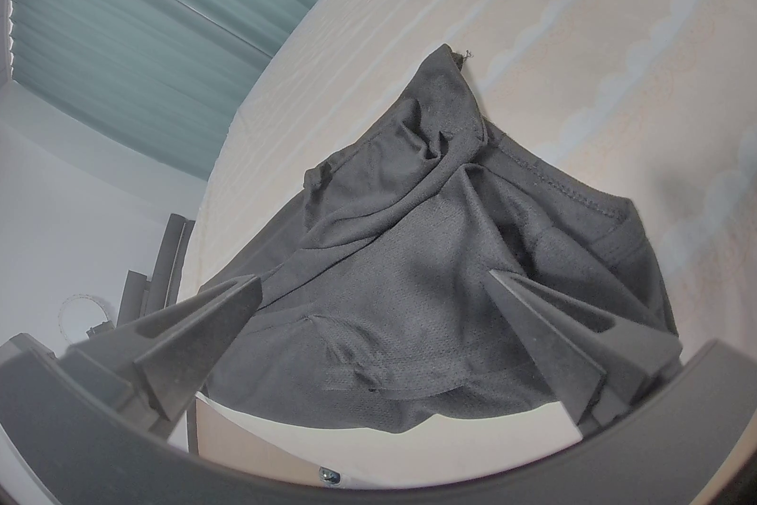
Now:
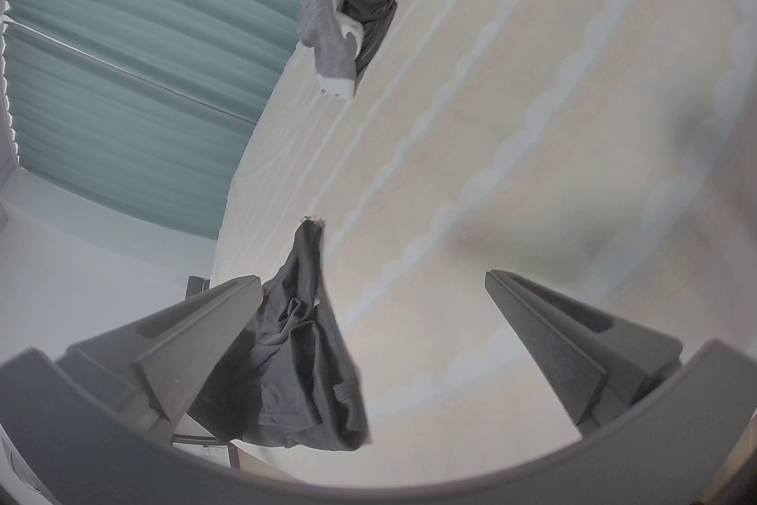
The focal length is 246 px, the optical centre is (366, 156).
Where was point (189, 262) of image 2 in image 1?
[174, 199]
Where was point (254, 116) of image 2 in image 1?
[272, 47]
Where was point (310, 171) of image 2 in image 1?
[412, 29]
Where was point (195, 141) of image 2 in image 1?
[202, 67]
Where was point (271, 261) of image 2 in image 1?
[325, 146]
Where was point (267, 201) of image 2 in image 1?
[311, 94]
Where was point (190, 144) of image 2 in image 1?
[197, 70]
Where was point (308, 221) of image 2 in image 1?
[444, 51]
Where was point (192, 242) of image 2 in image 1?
[180, 179]
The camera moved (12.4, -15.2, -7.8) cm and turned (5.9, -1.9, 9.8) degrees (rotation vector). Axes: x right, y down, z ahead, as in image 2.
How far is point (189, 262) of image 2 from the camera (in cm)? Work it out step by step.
Same point in image 1: (174, 199)
Lens distortion: too large to triangulate
Depth: about 205.5 cm
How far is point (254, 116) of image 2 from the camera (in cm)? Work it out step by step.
Same point in image 1: (272, 47)
Lens distortion: too large to triangulate
Depth: about 172.0 cm
